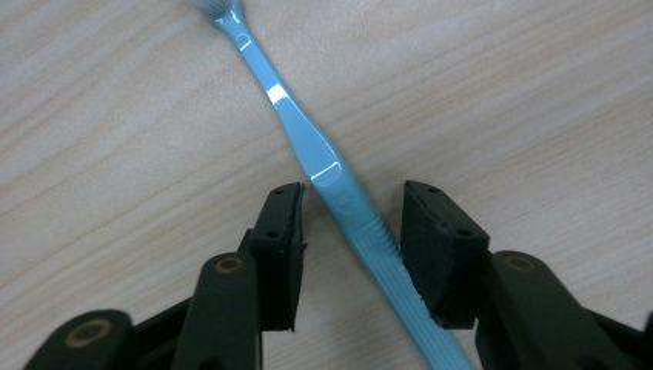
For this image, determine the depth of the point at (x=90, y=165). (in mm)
113 millimetres
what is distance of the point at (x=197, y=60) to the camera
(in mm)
106 millimetres
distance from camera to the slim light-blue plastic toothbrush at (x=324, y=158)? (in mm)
110 millimetres
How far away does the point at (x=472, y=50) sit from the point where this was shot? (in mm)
102 millimetres
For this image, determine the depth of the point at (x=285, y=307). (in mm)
71 millimetres
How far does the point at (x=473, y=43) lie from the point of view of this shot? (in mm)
102 millimetres
